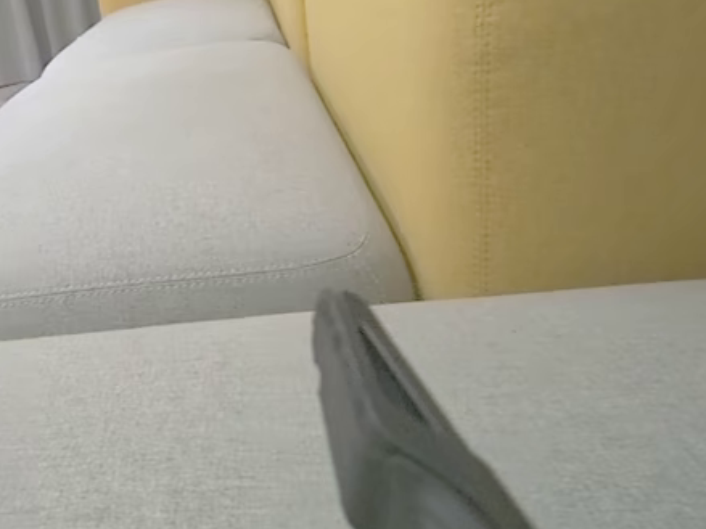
The surface at x=52, y=516 and the surface at x=396, y=291: distance in centimeters?
Answer:
41.6
Looking from the camera, how much further away is the surface at x=542, y=359 than the surface at x=52, y=516 in centimeters?
Answer:
11.6
Need the closer of the surface at x=396, y=291 and the surface at x=626, y=52 to the camera.
Answer:
surface at x=626, y=52
